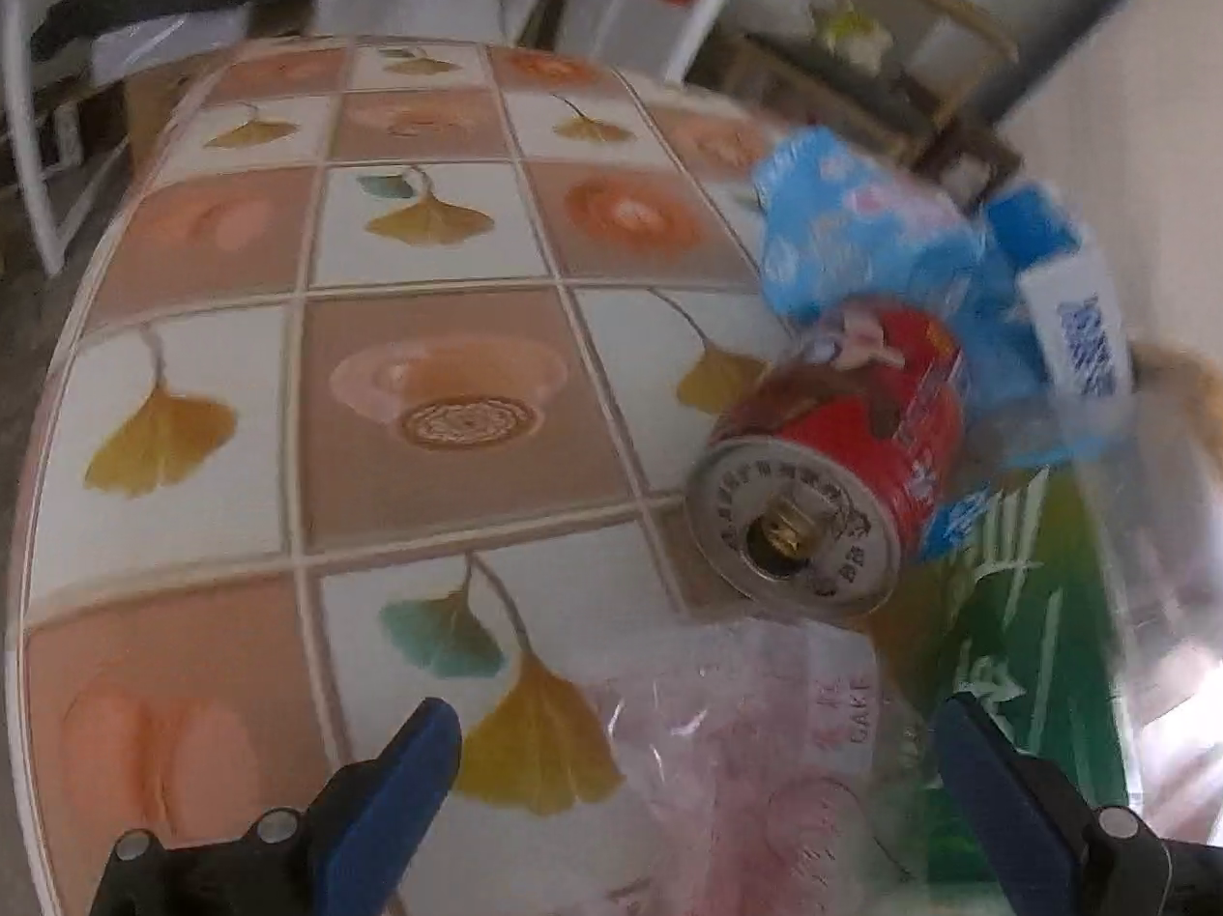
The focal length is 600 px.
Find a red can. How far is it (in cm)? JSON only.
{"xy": [817, 485], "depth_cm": 14.9}
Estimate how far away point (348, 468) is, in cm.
15.4
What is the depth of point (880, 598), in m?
0.16
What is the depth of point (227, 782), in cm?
10.3
